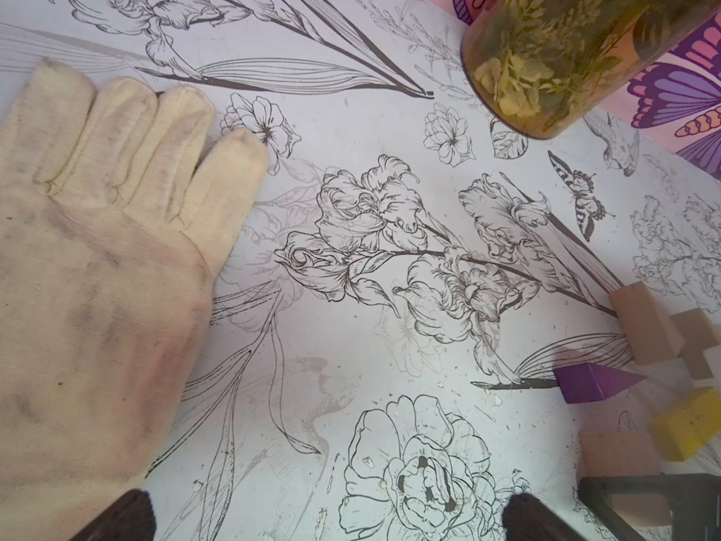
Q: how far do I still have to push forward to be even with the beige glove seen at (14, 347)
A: About 7.9 centimeters
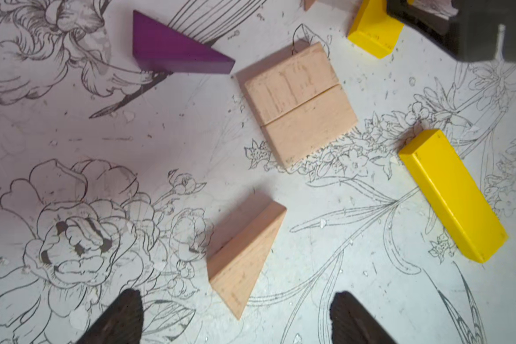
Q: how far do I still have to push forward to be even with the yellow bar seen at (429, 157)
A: About 11.6 centimeters
